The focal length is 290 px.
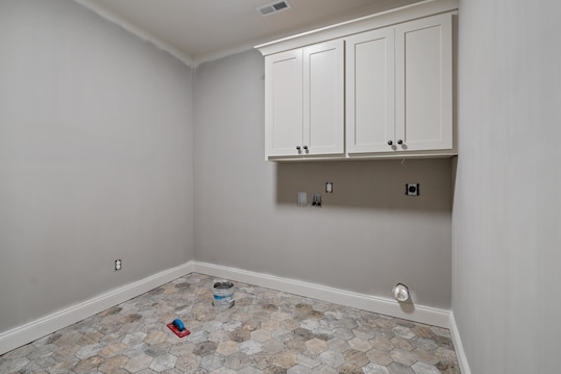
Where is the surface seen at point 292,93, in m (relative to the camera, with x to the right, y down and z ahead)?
(0.11, -0.88, 2.66)

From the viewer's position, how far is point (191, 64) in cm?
362

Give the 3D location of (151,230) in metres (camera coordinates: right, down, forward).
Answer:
(-1.42, 0.48, 3.12)

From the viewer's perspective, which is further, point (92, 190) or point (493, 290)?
point (92, 190)

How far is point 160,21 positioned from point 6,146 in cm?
179

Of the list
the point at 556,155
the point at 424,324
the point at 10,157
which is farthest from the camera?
the point at 424,324

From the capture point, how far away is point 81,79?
95.9 inches

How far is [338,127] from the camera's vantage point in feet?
8.04

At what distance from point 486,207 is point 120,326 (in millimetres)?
2682

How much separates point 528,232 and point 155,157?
3160mm

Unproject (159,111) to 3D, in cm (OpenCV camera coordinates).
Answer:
(-138, -85, 317)

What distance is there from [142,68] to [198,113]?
0.82 metres

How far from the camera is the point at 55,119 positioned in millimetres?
2261

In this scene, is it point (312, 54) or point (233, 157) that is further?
point (233, 157)

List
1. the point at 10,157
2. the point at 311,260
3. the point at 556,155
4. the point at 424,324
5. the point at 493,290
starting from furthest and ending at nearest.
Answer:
the point at 311,260
the point at 424,324
the point at 10,157
the point at 493,290
the point at 556,155

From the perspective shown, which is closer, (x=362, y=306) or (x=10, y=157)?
(x=10, y=157)

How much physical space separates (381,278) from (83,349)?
95.0 inches

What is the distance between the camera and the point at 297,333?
2.26 meters

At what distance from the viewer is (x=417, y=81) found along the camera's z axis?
7.05 ft

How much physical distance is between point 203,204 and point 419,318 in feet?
8.52

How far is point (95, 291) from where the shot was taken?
258 cm

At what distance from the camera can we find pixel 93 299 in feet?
8.37

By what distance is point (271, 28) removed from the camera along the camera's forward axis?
3.01 meters
